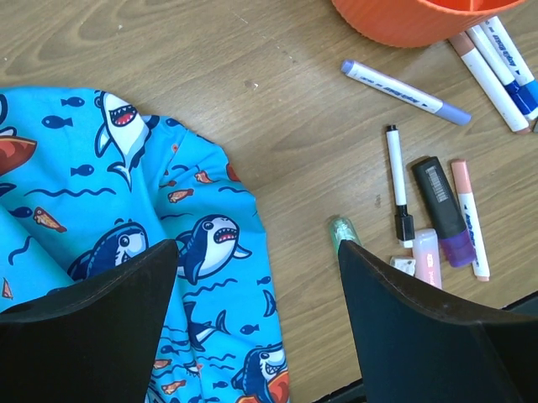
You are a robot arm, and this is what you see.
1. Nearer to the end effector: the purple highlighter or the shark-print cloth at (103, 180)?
The shark-print cloth.
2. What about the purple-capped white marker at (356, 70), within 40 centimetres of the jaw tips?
Yes.
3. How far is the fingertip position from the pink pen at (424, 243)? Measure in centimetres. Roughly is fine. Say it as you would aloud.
Twenty-one centimetres.
